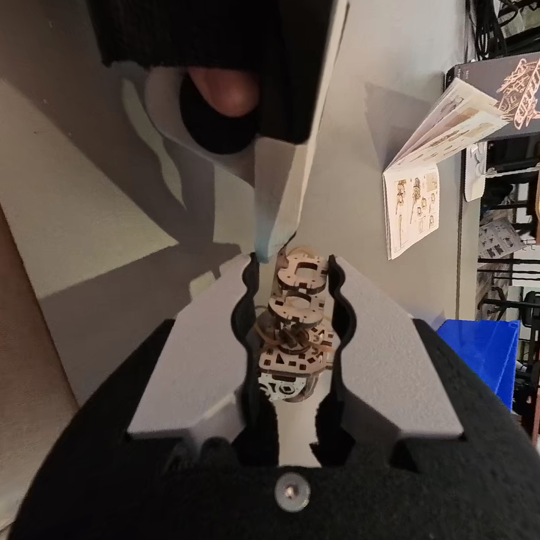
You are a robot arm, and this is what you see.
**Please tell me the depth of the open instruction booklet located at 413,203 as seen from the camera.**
About 34.0 centimetres

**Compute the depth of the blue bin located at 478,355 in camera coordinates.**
About 34.6 centimetres

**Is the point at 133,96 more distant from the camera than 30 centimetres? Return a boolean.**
False

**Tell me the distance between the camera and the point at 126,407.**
About 6.9 centimetres

